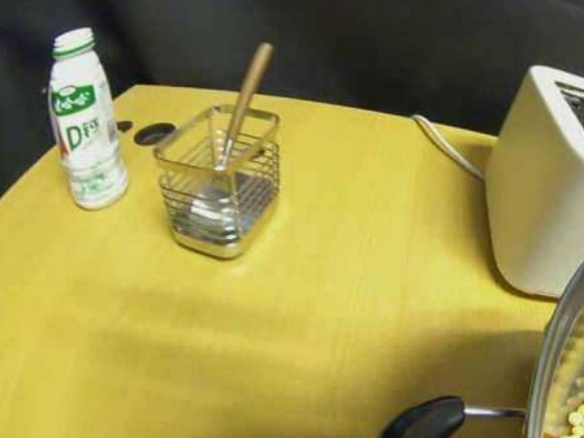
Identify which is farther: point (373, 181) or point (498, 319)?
point (373, 181)

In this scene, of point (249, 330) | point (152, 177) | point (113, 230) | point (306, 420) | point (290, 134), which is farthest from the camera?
point (290, 134)

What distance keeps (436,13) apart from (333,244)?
1.404ft

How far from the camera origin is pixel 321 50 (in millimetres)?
601

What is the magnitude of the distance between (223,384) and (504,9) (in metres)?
0.629

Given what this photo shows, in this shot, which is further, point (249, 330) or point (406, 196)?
point (406, 196)

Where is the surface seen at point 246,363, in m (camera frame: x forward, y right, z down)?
(0.283, -0.039, 0.112)

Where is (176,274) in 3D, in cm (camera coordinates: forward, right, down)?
(34.3, -10.1, 4.9)

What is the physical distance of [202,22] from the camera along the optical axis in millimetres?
586

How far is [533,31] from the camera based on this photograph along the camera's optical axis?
19.55 inches

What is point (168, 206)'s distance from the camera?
0.339 m

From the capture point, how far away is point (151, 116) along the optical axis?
21.94 inches

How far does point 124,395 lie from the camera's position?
0.849 ft

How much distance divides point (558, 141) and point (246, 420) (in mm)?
315

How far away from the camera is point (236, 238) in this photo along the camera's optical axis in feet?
1.142

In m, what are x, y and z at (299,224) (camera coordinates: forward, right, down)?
(0.393, 0.007, 0.005)

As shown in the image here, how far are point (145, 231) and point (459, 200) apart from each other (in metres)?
0.329

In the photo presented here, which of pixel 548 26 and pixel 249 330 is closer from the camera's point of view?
pixel 249 330

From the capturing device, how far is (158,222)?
0.391m

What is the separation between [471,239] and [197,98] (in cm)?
45.6

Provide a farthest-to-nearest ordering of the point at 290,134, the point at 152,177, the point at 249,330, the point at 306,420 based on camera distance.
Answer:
the point at 290,134 → the point at 152,177 → the point at 249,330 → the point at 306,420

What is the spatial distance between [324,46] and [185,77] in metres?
0.234

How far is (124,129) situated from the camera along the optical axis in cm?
52.7
